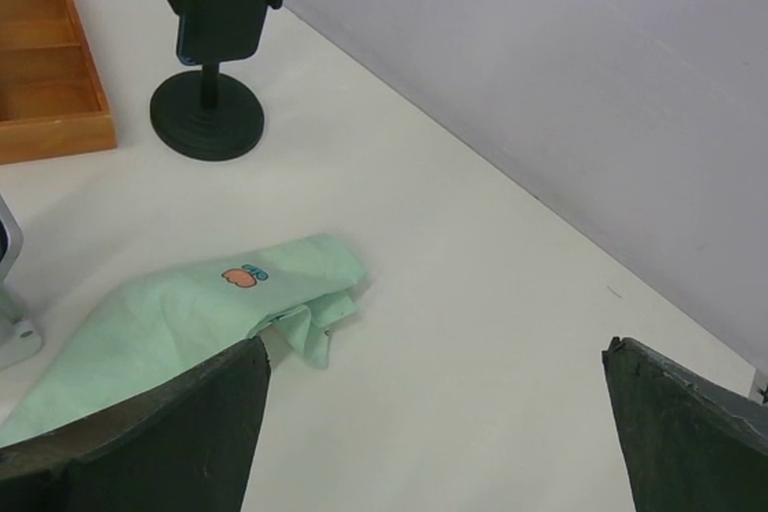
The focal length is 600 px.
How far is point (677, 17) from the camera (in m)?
0.533
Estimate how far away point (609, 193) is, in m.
0.698
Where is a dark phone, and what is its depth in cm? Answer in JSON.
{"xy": [225, 46], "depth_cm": 50.2}
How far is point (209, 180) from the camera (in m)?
0.593
